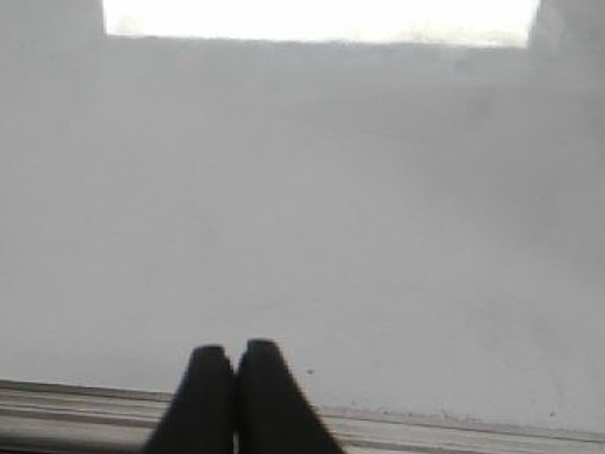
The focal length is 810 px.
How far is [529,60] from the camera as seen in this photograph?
314 millimetres

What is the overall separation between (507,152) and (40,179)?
0.561 feet

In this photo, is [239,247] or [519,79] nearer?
[239,247]

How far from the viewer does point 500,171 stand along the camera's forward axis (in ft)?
0.99

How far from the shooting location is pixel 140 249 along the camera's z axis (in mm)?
289

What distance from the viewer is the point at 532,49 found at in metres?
0.32

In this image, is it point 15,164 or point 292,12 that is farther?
point 292,12

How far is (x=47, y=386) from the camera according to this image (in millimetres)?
275

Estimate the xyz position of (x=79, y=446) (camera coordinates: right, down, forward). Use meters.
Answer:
(-0.073, 0.072, 0.268)

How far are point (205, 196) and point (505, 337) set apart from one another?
0.12 m

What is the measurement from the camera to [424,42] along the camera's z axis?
313 mm

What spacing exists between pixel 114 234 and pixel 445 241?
4.66 inches

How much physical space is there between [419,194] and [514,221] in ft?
0.11

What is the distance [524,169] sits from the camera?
30.4cm

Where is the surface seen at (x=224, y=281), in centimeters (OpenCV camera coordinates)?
(-2.8, 1.9, 28.8)

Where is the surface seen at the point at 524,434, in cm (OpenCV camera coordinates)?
(7.2, 6.7, 27.9)

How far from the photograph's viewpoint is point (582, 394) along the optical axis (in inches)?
11.29

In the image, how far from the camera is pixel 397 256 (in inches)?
11.56

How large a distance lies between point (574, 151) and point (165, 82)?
152 millimetres

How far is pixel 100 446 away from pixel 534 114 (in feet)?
0.64
